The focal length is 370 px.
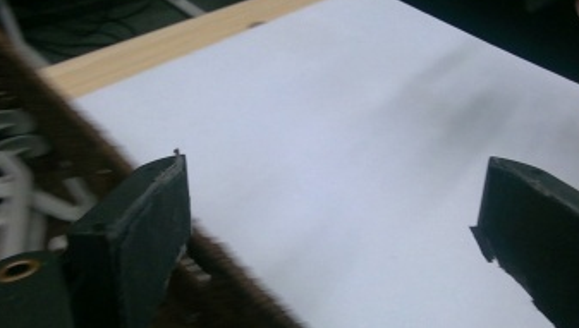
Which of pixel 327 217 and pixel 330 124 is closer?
pixel 327 217

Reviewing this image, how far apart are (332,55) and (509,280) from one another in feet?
1.113

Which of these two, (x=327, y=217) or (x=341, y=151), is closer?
(x=327, y=217)

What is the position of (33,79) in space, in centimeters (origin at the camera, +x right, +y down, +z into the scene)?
(-16.0, -5.3, 23.6)

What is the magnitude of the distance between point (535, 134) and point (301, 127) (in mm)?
292

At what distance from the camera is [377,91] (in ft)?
1.509

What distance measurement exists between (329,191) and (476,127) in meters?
0.221

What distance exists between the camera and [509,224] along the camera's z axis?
84 millimetres

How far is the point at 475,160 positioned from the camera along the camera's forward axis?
15.74 inches

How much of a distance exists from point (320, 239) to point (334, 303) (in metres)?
0.053

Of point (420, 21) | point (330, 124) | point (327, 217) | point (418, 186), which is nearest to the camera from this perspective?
point (327, 217)

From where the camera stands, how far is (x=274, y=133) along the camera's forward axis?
0.390m

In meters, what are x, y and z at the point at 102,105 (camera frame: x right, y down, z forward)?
(-0.192, -0.060, 0.387)

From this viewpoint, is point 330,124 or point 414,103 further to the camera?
point 414,103

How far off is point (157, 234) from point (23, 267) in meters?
0.023

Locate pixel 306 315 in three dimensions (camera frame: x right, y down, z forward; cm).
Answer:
(1.3, 10.7, 26.8)

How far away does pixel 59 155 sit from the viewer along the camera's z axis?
0.969 feet

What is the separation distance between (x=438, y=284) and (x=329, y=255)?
9.1 cm

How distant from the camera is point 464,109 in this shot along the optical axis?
1.508 ft

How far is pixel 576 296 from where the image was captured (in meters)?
0.068

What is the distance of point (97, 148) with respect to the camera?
0.221 meters

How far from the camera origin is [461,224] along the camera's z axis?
1.113ft

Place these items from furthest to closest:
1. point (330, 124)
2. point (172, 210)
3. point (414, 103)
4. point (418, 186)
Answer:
point (414, 103)
point (330, 124)
point (418, 186)
point (172, 210)
